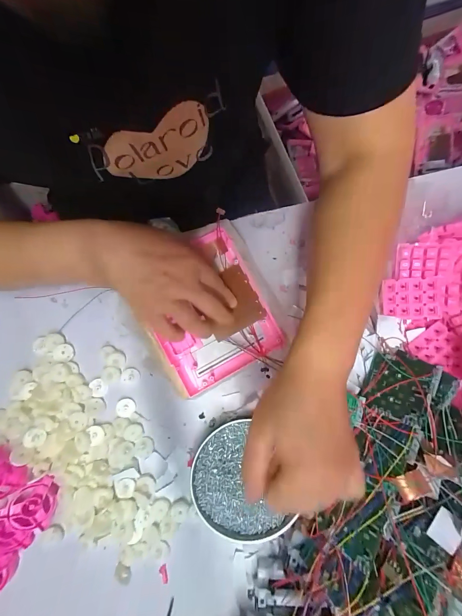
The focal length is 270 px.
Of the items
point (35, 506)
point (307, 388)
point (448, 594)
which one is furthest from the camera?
point (35, 506)

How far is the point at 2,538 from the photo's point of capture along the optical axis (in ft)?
1.043

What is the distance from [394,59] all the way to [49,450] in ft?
1.702

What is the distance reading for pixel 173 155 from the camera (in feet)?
0.883

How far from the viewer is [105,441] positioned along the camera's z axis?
1.111 feet

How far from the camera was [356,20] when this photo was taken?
8.59 inches

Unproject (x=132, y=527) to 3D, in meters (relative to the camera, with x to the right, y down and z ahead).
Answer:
(-0.119, 0.265, 0.331)

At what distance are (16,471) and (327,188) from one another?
46.5cm

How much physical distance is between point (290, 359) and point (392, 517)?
20.0cm

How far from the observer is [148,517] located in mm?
330

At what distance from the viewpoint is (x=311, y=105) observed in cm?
26.0

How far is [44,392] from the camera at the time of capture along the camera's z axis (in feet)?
1.097

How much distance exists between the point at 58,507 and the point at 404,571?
37.6cm

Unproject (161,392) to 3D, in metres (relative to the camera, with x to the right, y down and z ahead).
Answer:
(-0.090, 0.108, 0.353)

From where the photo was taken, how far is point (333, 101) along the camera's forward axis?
248 millimetres

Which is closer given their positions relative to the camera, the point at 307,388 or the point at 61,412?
the point at 307,388

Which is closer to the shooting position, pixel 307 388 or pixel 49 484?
pixel 307 388

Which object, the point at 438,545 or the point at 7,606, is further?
the point at 7,606

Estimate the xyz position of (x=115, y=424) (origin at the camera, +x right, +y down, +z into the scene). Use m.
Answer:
(-0.146, 0.148, 0.346)

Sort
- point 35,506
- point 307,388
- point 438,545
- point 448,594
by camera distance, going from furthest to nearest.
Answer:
point 35,506 > point 438,545 > point 448,594 > point 307,388

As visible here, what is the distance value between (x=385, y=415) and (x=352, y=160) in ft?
0.897

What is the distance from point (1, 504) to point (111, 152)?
0.419 metres

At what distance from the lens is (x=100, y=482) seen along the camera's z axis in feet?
1.088
